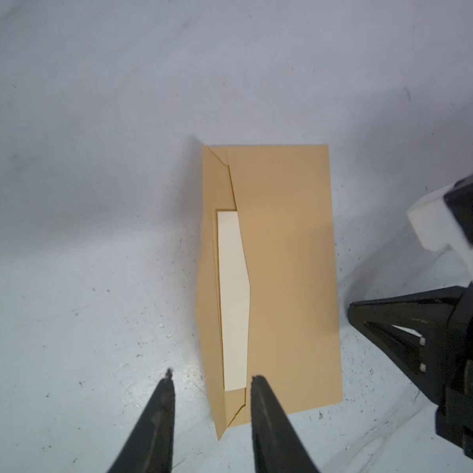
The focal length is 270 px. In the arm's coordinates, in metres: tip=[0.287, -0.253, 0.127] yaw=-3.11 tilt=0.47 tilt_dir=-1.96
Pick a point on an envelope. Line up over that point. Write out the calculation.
Envelope: at (270, 183)
Going straight down, the gripper lands at: (171, 299)
Gap right in the image ≈ 0.082 m
Gap up in the image ≈ 0.085 m
Image right, in the arm's axes = (cos(yaw), sin(yaw)) = (cos(-3.11), sin(-3.11)) = (-1.000, -0.032)
Image up, in the arm's axes = (-sin(yaw), cos(yaw)) = (0.032, -1.000)
Move = gap right × image right + gap up × image up = 0.082 × (-1.000, -0.032) + 0.085 × (0.032, -1.000) = (-0.079, -0.088) m
Target = tip + move = (0.287, -0.253) + (-0.079, -0.088) = (0.208, -0.341) m
Distance to move = √((-0.079)² + (-0.088)²) = 0.118 m
Already lined up (within 0.02 m)? 0.118 ≥ 0.02, so no
